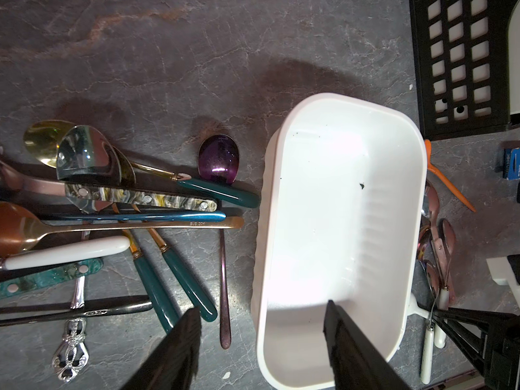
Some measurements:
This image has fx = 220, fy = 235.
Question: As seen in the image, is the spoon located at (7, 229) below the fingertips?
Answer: No.

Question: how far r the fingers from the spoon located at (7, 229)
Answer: I'd put it at 19.9 cm.

